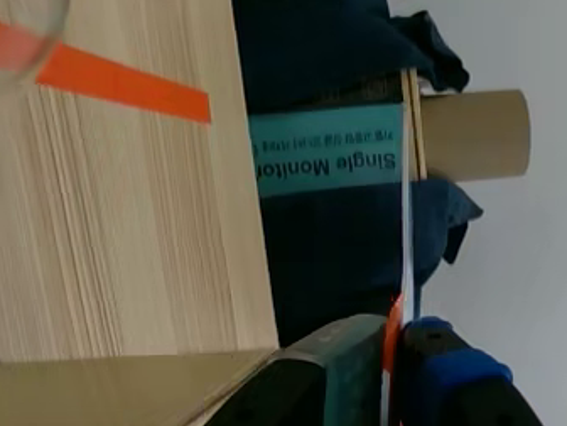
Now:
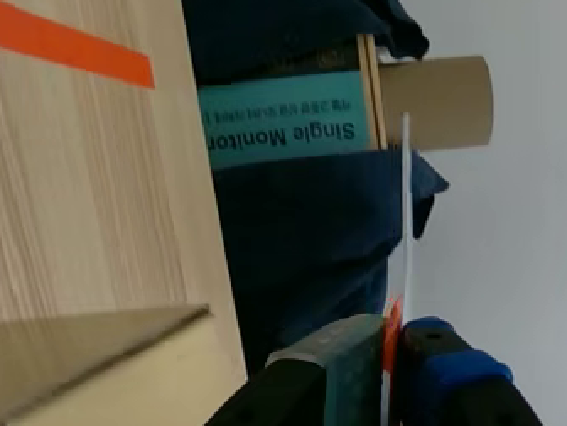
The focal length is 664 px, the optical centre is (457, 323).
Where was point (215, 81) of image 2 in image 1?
[265, 111]
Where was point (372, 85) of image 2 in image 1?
[413, 116]
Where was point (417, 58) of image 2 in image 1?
[458, 90]
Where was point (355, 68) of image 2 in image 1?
[398, 100]
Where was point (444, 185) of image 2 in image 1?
[478, 212]
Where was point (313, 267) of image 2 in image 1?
[351, 292]
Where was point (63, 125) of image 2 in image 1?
[132, 164]
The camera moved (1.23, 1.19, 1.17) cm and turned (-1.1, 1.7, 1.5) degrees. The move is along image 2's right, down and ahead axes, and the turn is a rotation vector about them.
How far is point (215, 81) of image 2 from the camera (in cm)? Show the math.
Same point in image 1: (265, 111)
Lens distortion: small
With the camera's turn undone = (265, 111) rotated by (1.1, -1.7, -1.5) degrees = (236, 100)
Shift in x = 236 - 215 = 21 px
Pixels from centre = 236 - 457 = -221 px
Depth = (focal length · move right - pixels from centre · move ahead) / shift = (664 · 1.23 - (-221) · 1.17) / 21 = (816.72 - (-258.57)) / 21 = 1075.29 / 21 = 51.2 cm
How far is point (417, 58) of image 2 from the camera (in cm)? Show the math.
Same point in image 1: (458, 90)
Lens distortion: small
With the camera's turn undone = (458, 90) rotated by (1.1, -1.7, -1.5) degrees = (432, 76)
Shift in y = 76 - 58 = 18 px
Pixels from centre = 76 - 323 = -247 px
Depth = (focal length · move down - pixels from centre · move ahead) / shift = (664 · 1.19 - (-247) · 1.17) / 18 = (790.16 - (-288.99)) / 18 = 1079.15 / 18 = 60.0 cm
